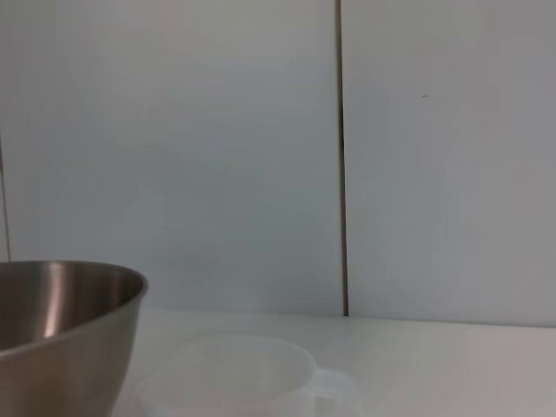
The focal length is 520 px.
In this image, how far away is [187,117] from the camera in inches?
21.23

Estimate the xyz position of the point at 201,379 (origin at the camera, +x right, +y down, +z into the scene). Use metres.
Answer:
(-0.063, 0.128, 0.400)

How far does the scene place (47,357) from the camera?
231 mm

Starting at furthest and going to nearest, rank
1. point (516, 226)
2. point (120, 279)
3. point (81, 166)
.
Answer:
1. point (81, 166)
2. point (516, 226)
3. point (120, 279)

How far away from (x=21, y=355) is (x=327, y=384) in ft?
0.74

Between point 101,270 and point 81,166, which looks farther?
point 81,166

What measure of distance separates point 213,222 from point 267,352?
0.16m

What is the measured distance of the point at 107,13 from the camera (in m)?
0.55

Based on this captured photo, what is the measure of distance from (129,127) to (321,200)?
219 mm

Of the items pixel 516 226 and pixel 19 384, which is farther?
pixel 516 226

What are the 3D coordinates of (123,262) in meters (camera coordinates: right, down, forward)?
(-0.178, 0.059, 0.589)

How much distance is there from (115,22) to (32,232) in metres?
0.26

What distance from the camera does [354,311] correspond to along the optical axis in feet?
1.76

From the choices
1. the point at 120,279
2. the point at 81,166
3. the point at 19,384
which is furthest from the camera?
the point at 81,166

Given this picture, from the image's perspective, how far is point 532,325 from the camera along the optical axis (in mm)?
499

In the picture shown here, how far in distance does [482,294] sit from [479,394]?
0.517 ft

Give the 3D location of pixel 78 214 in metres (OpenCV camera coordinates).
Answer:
(-0.230, 0.005, 0.594)

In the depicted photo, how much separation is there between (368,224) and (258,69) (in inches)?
7.30

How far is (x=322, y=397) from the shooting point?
0.37 m

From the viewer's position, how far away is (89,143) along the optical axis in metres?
0.58

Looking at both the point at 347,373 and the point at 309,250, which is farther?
the point at 309,250

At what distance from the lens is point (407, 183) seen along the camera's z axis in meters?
0.50

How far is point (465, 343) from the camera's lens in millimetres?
462
